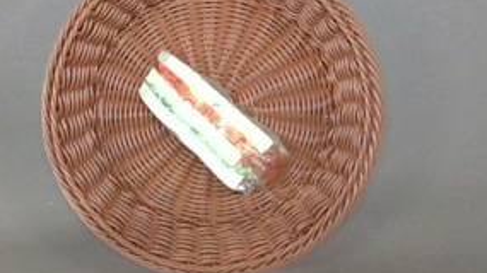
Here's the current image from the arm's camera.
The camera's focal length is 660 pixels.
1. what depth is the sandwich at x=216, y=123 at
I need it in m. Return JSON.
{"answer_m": 0.524}
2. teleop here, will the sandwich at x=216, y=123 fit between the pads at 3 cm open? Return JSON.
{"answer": false}
